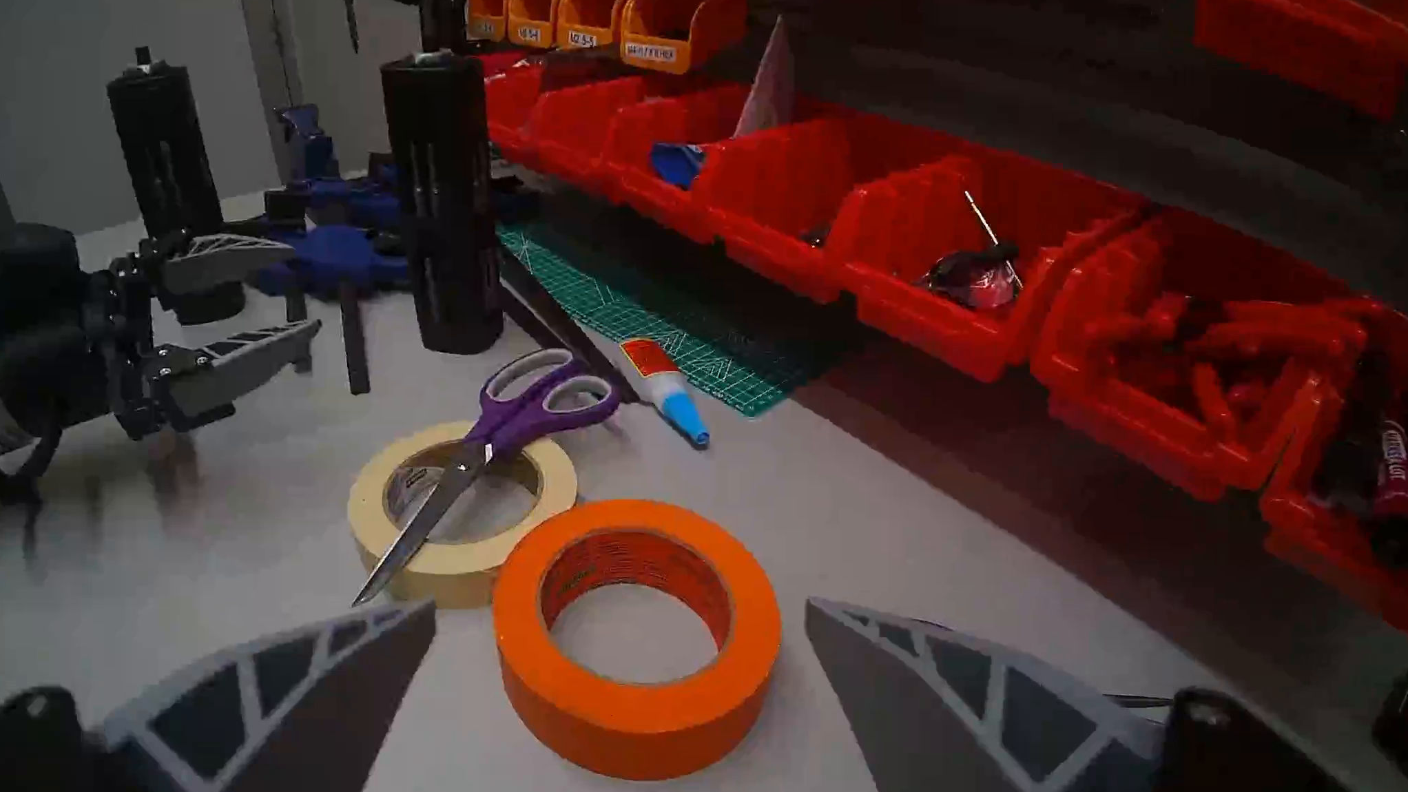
In this shot, the vertical image direction of the beige tape roll @ x=452, y=573 with respect to the purple-handled scissors is down.
Compared with the orange tape roll @ x=617, y=729, the purple-handled scissors is, in distance from the camera, farther.
In the camera's frame, moving the beige tape roll @ x=452, y=573 to where the orange tape roll @ x=617, y=729 is takes 2.9 inches to the right, 1.5 inches down and 2.8 inches back.
